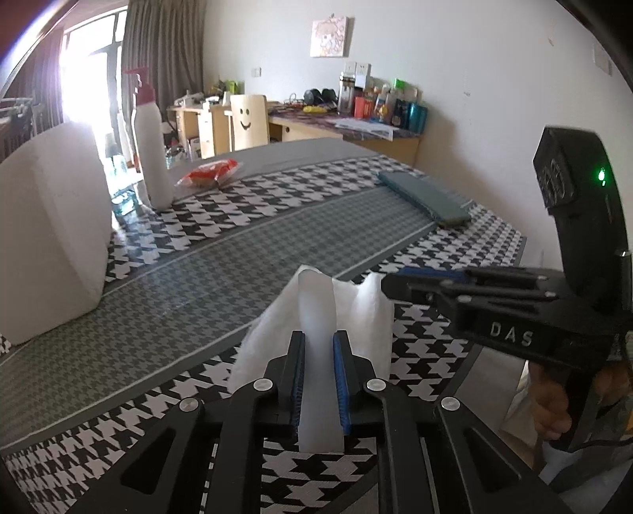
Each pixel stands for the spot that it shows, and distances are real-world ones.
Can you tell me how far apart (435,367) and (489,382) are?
5.2 cm

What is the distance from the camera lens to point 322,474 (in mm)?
100

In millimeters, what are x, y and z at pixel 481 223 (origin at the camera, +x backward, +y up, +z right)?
(-327, 85, 267)

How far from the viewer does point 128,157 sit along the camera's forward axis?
7.691ft

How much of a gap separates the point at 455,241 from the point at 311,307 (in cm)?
23.5

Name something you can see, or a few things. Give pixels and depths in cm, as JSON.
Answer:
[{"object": "houndstooth table", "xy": [205, 273], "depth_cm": 19.8}, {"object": "thin white soft sheet", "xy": [316, 316], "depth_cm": 13.0}]

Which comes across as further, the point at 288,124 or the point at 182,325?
the point at 288,124

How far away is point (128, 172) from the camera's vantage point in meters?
2.287

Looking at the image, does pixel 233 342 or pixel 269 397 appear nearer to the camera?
pixel 269 397

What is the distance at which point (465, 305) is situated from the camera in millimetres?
95

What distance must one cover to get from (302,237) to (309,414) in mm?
176

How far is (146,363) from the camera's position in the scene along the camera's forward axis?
0.432 ft

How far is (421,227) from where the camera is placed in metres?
0.285

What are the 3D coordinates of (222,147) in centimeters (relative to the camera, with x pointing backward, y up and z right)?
(-152.3, 94.7, -70.6)

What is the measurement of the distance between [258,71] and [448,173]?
1.816 meters

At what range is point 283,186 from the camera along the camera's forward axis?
0.331m

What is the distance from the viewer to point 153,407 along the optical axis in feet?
0.365

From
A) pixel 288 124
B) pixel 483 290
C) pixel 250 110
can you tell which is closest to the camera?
pixel 483 290
